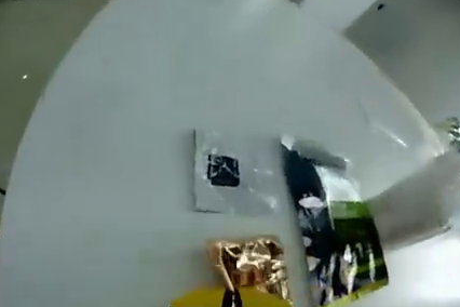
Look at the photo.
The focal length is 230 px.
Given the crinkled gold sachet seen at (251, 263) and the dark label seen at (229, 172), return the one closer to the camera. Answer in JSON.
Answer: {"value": "crinkled gold sachet"}
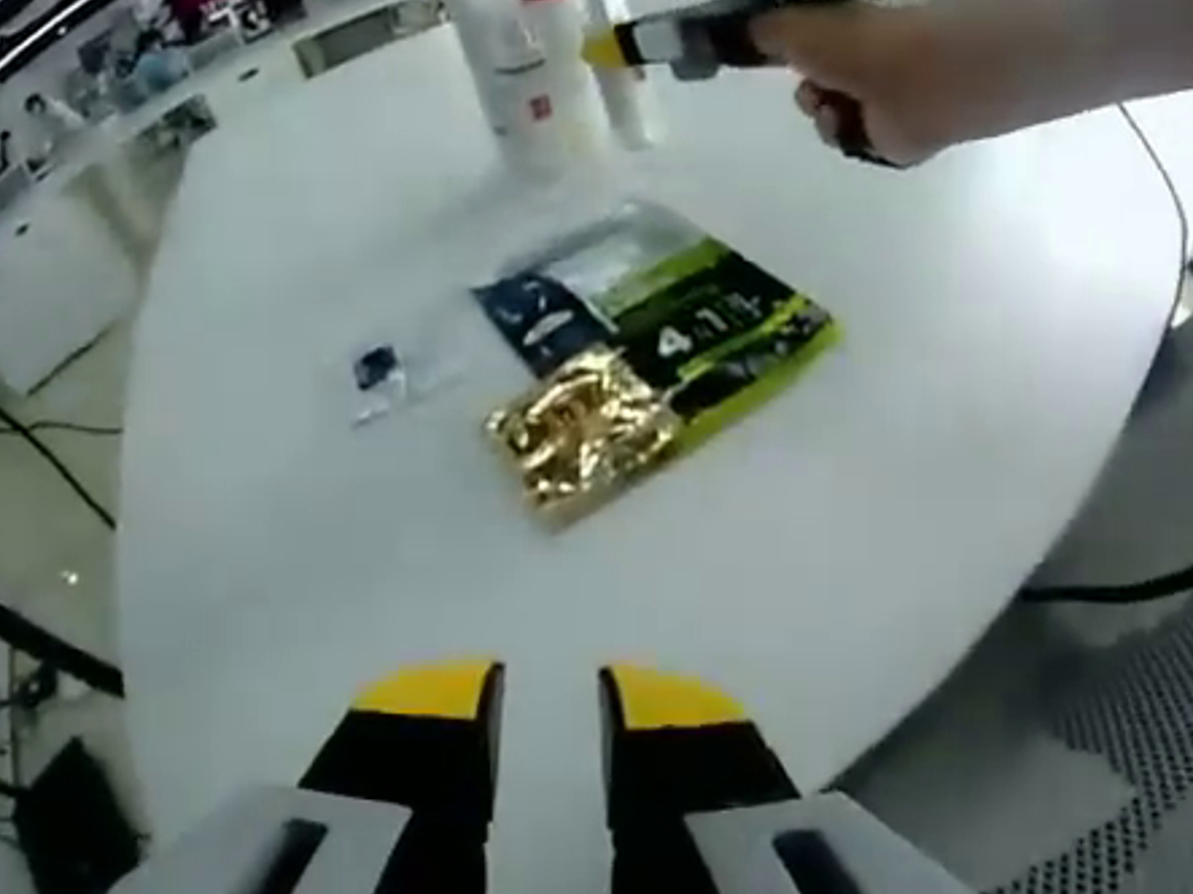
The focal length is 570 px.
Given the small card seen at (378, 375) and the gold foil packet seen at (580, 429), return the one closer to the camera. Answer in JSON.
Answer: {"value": "gold foil packet"}
